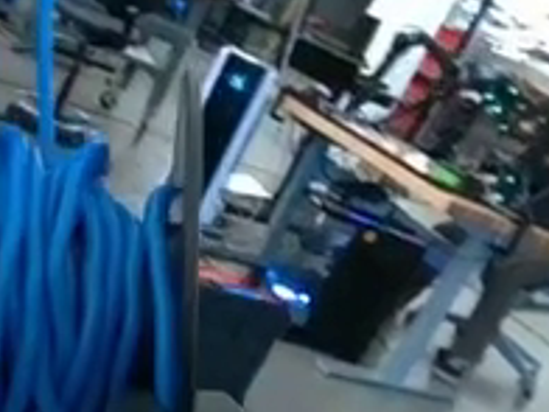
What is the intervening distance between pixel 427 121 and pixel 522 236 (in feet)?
2.351

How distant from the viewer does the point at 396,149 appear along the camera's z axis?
3417 millimetres

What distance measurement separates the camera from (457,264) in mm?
3364

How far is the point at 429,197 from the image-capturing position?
3.031m

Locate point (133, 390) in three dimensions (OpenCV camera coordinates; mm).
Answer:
(-17, 22, 106)

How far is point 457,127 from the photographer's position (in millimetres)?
3787

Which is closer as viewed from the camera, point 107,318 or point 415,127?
point 107,318

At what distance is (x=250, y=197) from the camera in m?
3.833

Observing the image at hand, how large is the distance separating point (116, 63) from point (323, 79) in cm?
128.5

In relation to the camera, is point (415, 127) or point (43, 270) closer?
point (43, 270)

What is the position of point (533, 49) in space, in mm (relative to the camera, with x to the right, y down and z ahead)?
(1047, -645, 4141)

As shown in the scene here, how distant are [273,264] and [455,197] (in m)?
0.824

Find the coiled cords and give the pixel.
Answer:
(23, 295)

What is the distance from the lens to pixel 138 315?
0.366 feet

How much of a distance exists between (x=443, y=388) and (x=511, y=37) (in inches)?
60.78

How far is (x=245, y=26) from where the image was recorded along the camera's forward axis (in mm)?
4644

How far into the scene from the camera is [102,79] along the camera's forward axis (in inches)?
186.87
